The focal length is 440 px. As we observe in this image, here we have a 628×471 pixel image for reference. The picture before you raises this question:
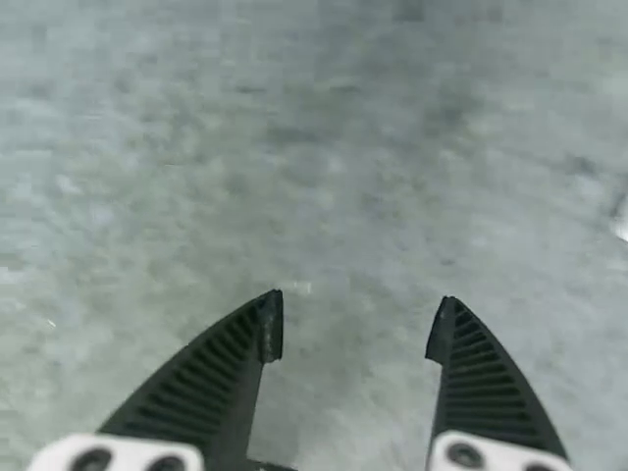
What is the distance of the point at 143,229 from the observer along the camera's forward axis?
18.2cm

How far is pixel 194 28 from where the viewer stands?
0.523 ft

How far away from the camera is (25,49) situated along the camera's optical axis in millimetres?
162

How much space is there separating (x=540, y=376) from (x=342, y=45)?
164mm

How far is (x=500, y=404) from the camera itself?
0.284 ft

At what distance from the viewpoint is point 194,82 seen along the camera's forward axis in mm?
165

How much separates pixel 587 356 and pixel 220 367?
0.174 metres

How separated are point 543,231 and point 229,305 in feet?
0.436

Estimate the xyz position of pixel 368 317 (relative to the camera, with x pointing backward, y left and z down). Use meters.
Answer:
(-0.193, -0.026, 0.037)

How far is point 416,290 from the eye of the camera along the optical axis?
7.43 inches

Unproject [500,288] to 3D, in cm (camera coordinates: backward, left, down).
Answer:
(-18.7, -8.0, 2.4)

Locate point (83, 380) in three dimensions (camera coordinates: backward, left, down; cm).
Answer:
(-20.4, 10.3, 6.8)

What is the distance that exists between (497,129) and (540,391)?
0.121m

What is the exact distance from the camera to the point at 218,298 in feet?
0.626

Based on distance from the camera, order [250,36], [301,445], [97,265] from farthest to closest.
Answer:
[301,445], [97,265], [250,36]

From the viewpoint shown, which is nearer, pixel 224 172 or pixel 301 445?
pixel 224 172

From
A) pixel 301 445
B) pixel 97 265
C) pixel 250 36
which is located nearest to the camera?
pixel 250 36

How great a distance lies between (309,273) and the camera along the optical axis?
18.7 centimetres

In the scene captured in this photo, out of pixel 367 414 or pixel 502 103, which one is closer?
pixel 502 103

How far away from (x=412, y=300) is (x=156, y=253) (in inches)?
4.31

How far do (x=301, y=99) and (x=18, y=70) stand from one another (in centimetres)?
10.5

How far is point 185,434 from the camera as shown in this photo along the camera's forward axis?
8.1 centimetres

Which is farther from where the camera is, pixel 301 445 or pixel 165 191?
pixel 301 445
